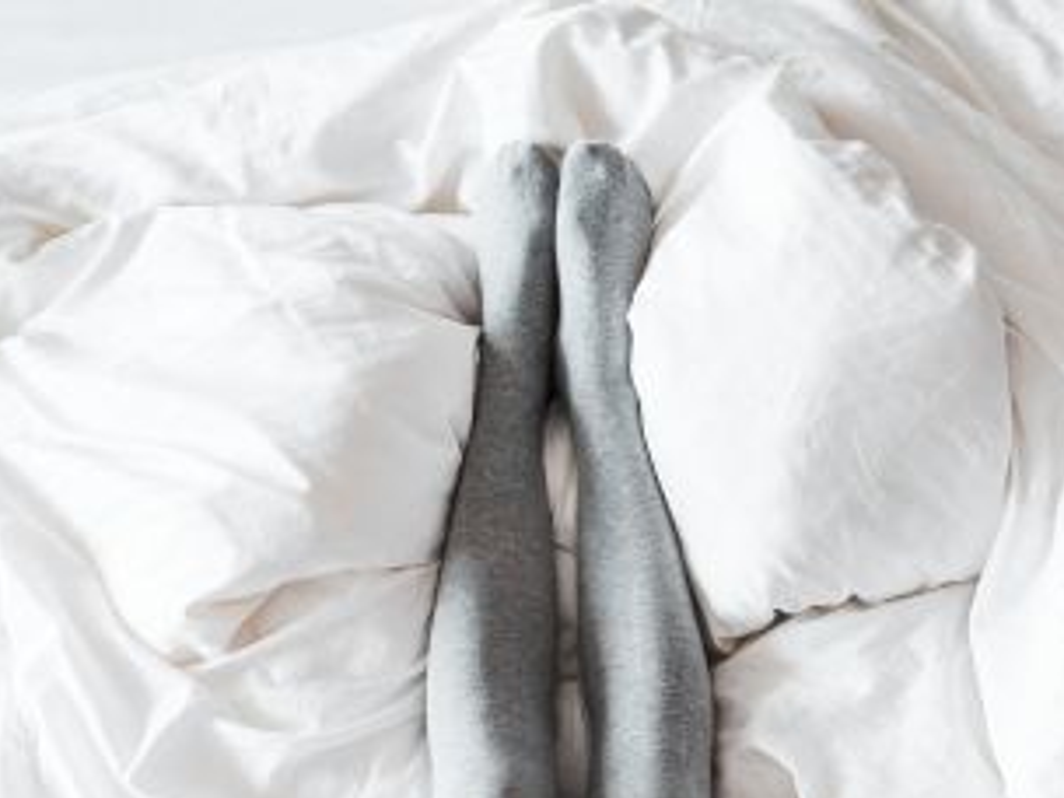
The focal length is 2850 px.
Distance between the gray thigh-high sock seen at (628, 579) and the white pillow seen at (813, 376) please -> 0.23 m
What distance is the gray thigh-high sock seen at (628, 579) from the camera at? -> 2.37 m
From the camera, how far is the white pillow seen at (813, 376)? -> 2.27 m
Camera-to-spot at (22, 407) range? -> 2.41 m
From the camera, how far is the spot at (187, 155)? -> 2.52 m
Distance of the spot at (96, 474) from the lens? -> 2.35 m
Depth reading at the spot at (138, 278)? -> 2.43 m
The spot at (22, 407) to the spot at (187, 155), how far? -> 0.29 m
